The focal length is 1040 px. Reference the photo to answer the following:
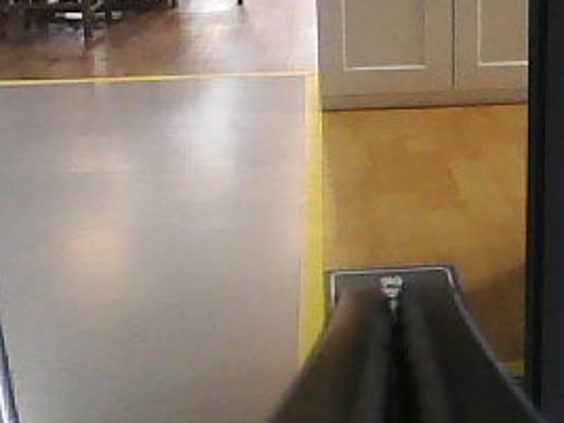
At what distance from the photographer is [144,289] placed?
7.753 ft

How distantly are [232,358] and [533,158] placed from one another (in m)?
1.071

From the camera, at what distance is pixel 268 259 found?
7.908 feet

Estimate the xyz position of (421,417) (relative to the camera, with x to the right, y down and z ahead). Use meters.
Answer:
(0.011, 0.017, 0.086)

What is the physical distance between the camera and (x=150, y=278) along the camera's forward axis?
2416mm

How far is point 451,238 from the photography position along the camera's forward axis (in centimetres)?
241.3

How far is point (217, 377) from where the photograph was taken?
203.9 centimetres

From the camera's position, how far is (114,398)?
195.5cm

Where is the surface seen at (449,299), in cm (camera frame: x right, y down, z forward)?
(1.7, 0.9, 10.9)

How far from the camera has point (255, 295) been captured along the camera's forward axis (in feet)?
7.432

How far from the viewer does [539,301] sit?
42.26 inches

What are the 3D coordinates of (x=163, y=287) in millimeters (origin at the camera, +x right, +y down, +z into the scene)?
(-258, 163, 2364)

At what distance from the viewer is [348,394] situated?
3.53 inches
